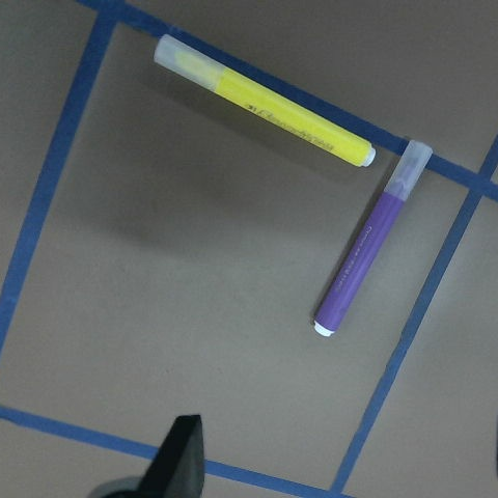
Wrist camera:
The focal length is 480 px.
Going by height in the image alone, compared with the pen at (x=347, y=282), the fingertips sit lower.
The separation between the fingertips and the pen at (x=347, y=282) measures 0.126 m.
